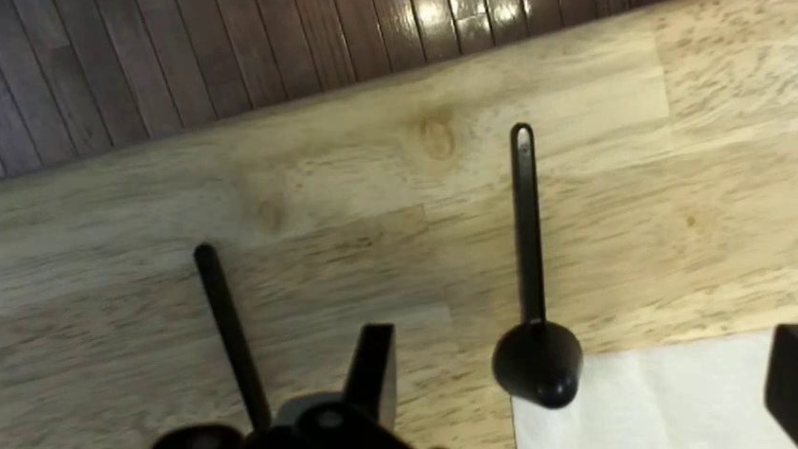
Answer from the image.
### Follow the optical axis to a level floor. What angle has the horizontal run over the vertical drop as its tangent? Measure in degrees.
Around 13°.

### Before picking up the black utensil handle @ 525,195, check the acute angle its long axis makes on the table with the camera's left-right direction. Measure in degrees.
Around 83°.

